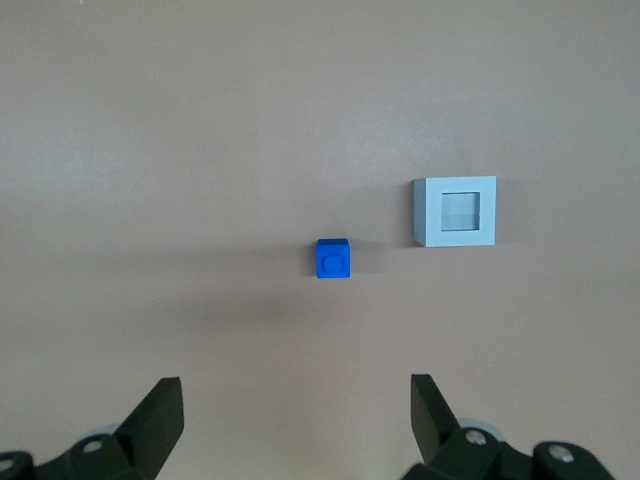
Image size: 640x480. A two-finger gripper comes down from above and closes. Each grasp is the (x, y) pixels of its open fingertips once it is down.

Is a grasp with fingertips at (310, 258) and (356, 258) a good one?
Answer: Yes

